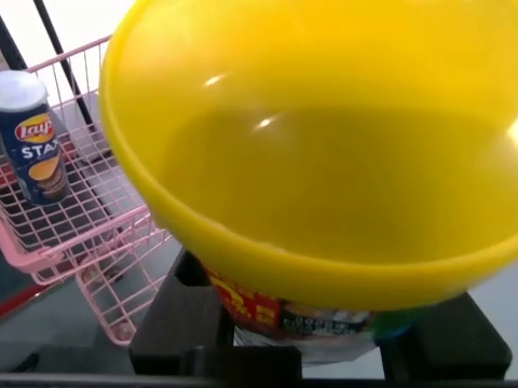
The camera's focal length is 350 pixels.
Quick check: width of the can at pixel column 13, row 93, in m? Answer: Something like 0.064 meters.
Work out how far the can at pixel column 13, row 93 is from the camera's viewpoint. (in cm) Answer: Around 40.1 centimeters.
